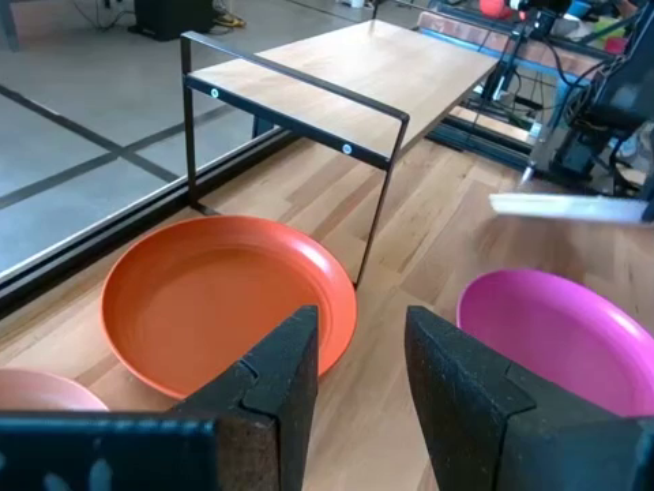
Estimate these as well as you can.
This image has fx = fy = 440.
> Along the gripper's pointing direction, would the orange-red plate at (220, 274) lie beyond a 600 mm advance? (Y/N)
N
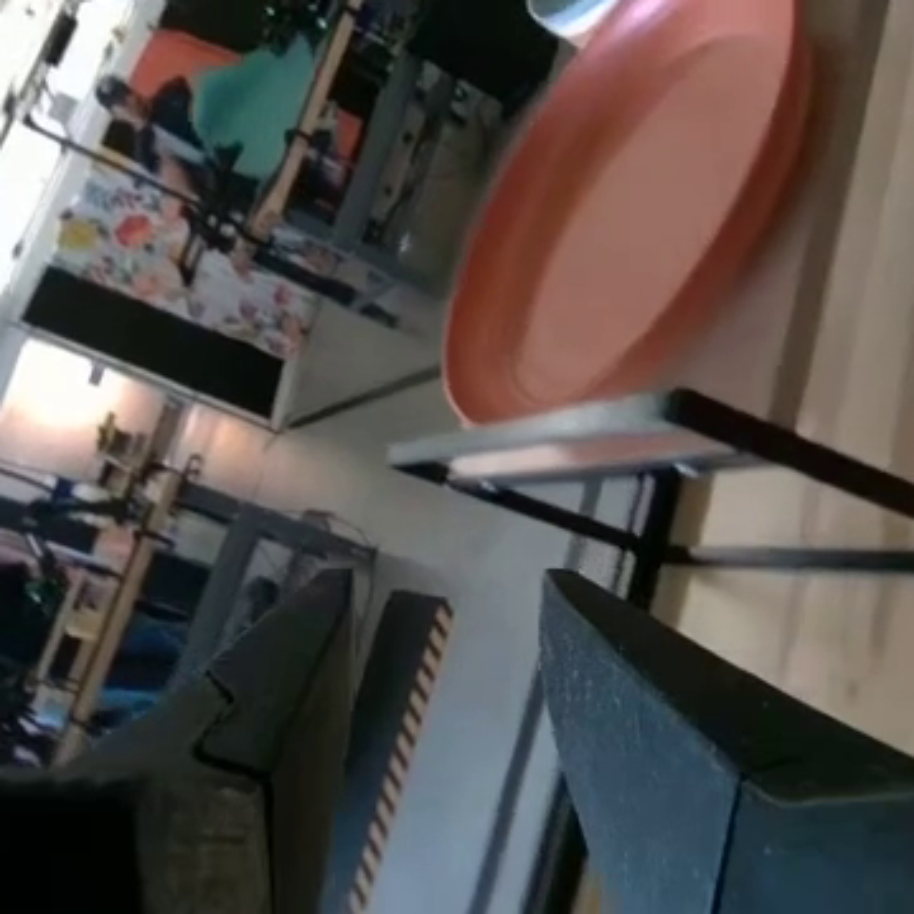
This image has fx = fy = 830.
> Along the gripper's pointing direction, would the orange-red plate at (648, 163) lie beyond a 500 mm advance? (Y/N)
N
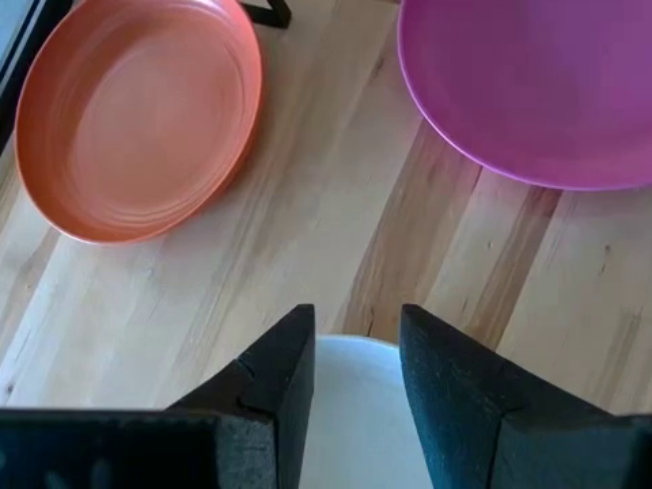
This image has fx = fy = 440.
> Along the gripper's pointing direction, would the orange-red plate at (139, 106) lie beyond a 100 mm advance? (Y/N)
Y
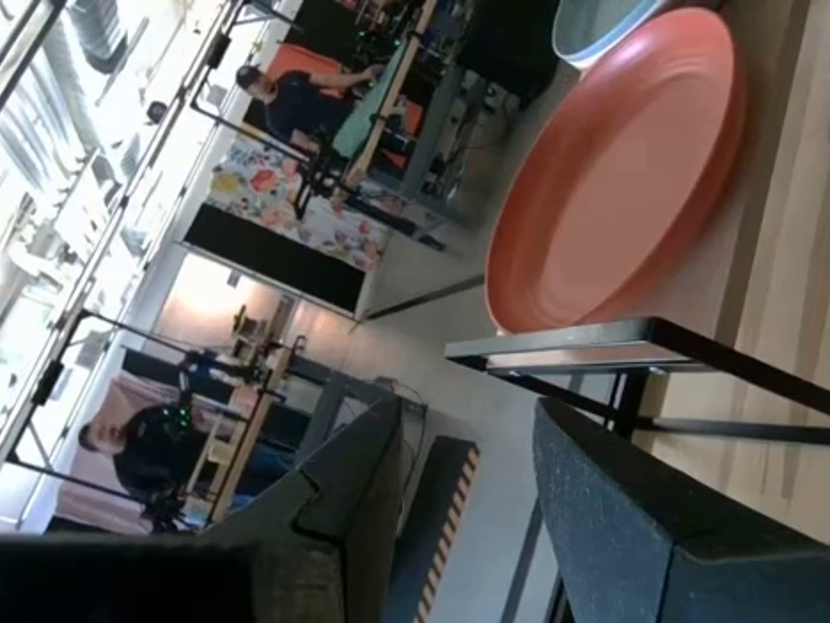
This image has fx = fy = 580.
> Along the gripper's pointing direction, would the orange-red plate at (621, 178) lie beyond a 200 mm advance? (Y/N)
Y
